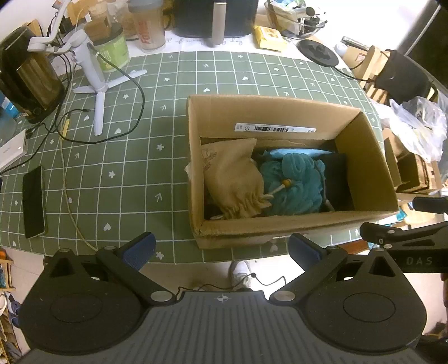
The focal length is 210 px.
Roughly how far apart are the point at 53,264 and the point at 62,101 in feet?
1.860

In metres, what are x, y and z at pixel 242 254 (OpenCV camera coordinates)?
(0.033, 0.112, 0.334)

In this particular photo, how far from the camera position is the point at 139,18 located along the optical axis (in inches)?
14.05

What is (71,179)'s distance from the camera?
0.347 metres

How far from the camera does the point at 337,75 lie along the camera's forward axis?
52.6 cm

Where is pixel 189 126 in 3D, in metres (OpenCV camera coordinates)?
(-0.034, -0.063, 0.211)

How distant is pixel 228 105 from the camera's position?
244mm

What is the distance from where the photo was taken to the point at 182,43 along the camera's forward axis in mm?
505

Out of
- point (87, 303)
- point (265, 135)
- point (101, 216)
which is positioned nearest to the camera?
point (87, 303)

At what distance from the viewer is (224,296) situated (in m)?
0.060

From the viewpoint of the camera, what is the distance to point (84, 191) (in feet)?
1.122

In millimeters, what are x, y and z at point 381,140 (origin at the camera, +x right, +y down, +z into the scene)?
(455, -132, 457)

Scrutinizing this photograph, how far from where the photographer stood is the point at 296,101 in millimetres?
245

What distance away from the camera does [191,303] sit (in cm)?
5.7

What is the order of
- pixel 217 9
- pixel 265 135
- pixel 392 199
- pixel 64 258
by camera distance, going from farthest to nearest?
pixel 217 9 > pixel 265 135 > pixel 392 199 > pixel 64 258

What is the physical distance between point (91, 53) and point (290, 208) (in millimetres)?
457

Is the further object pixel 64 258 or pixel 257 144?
pixel 257 144

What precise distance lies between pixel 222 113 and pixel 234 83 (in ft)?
0.838

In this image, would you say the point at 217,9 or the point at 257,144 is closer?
the point at 257,144

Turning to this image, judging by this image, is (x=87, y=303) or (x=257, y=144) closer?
(x=87, y=303)

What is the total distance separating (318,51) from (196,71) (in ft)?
1.395

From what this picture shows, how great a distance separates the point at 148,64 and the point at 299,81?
409 mm

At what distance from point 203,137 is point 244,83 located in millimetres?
256
